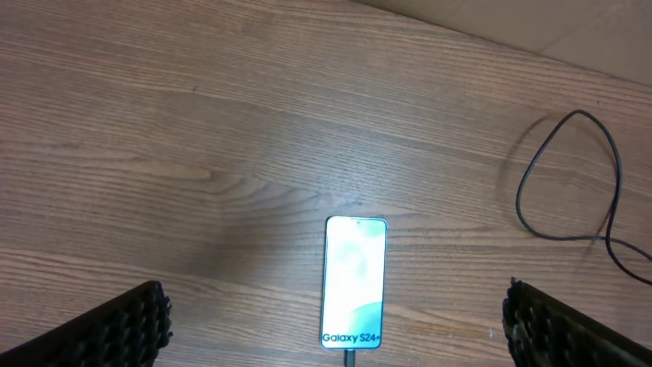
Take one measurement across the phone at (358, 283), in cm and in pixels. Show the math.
Physical span ≈ 7.3 cm
Opposite edges: (324, 282), (383, 285)
Apparent span = sqrt((383 - 324)^2 + (285 - 282)^2) = 59 px
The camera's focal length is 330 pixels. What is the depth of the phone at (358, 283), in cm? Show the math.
Depth = focal length * physical span / apparent span = 330 * 7.3 / 59 = 40.8 cm
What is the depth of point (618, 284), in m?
0.47
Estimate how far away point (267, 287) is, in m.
0.39
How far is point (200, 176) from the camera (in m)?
0.39
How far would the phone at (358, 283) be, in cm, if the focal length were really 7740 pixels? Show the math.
Depth = focal length * physical span / apparent span = 7740 * 7.3 / 59 = 957.7 cm
